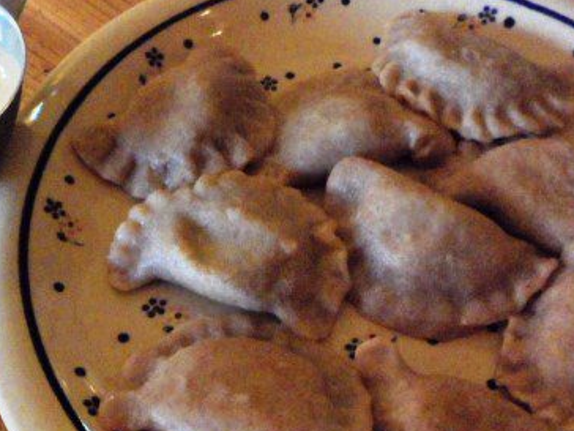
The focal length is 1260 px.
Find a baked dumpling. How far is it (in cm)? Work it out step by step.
Location: (248, 401)
Opposite edges: (122, 376), (371, 427)
Size in pixels = sqrt((371 - 122)^2 + (427 - 376)^2) = 254 px
Real size ≈ 8.8 cm
Distance = focal length * real size / size in pixels = 1260 * 8.8 / 254 = 43.7 cm
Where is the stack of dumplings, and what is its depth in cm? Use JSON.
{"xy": [404, 281], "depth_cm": 48.4}
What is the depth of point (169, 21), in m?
0.55
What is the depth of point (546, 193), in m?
0.50
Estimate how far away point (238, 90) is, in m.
0.53
